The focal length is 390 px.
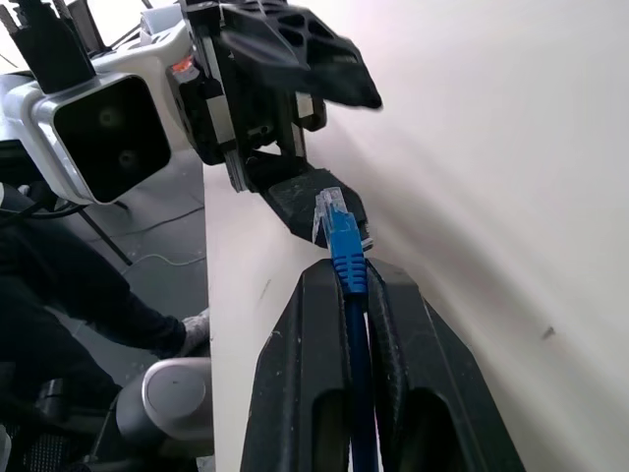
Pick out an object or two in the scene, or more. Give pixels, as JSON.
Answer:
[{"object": "clear plug", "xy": [331, 211]}]

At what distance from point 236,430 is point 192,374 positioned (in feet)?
0.713

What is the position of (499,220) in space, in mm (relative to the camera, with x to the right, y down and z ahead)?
(89, -7, 183)

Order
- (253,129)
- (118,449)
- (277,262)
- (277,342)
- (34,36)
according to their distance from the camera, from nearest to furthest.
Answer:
(277,342) → (34,36) → (253,129) → (277,262) → (118,449)

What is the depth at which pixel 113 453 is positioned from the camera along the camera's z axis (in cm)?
36.2

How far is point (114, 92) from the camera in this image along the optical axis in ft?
0.459

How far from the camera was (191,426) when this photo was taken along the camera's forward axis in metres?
0.365

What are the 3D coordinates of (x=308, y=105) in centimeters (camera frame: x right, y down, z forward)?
(-0.1, -5.5, 16.3)

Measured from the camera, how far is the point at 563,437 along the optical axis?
12.7 cm

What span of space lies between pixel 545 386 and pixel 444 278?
0.058m

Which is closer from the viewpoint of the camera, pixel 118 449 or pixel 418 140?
pixel 418 140

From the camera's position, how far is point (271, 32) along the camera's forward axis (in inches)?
4.16

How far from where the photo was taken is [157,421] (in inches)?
14.03

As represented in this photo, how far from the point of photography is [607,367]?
0.132 metres

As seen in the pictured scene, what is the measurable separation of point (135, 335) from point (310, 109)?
2.974 ft

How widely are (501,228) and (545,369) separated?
6.6 centimetres

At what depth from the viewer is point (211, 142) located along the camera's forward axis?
0.162 meters

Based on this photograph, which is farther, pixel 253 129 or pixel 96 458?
pixel 96 458
